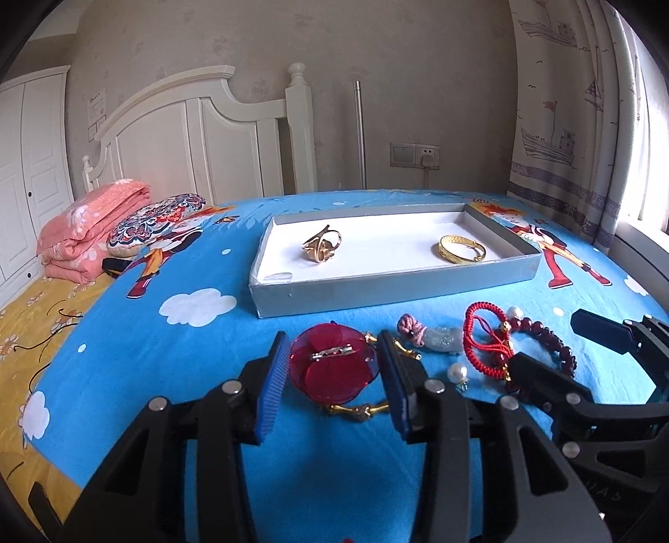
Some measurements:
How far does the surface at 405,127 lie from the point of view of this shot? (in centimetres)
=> Roughly 74.8 cm from the viewpoint.
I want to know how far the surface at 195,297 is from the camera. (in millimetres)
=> The depth is 239 mm.
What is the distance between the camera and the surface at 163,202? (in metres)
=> I'd say 0.747 m.
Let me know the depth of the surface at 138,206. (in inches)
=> 35.1 in, roughly.
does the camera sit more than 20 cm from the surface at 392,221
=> Yes.
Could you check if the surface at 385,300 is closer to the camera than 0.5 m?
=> Yes.
